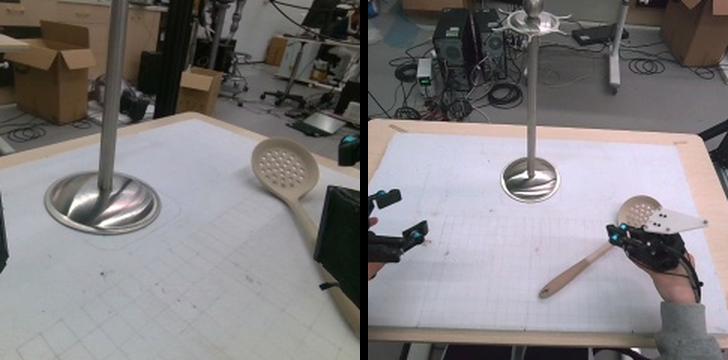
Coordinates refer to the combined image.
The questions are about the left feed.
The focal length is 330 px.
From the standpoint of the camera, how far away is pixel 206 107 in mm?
2761

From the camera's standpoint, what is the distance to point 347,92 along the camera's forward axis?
3.403 m

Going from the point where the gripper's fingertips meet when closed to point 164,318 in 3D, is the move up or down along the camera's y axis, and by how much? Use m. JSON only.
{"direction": "down", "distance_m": 0.110}

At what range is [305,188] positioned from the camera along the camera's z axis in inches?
20.38

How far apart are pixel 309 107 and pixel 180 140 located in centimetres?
340.9

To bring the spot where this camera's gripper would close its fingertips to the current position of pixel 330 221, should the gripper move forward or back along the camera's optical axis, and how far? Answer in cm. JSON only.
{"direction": "back", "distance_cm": 2.6}

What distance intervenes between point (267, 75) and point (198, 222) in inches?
192.60

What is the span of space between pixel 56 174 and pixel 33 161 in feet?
0.184

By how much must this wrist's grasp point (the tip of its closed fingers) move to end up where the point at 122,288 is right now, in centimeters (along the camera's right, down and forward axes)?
(-4.4, 9.2, 17.7)

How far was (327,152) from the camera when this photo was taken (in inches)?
106.96

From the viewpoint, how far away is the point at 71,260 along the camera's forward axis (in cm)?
30.6

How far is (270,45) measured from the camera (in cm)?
490.9

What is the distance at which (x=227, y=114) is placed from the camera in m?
3.186

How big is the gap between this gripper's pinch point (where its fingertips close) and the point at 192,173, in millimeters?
420

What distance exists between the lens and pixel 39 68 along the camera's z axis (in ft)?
6.974

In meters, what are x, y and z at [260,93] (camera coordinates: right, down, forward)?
(0.942, -1.040, 4.111)

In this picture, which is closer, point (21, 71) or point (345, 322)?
point (345, 322)

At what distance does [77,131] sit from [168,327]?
6.974ft

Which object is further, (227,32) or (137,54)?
(227,32)

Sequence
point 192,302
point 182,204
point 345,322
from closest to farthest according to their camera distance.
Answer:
point 192,302, point 345,322, point 182,204

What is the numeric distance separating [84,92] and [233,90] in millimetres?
2091

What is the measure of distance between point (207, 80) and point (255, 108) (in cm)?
105.9

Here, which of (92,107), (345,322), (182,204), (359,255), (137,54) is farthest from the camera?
(137,54)

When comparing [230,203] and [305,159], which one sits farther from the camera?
[305,159]

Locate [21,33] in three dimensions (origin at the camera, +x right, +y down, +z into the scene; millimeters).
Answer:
(-1190, -1110, 2281)

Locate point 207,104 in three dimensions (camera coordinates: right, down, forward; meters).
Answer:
(0.218, -0.628, 2.764)

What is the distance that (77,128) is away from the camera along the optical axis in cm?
227.1
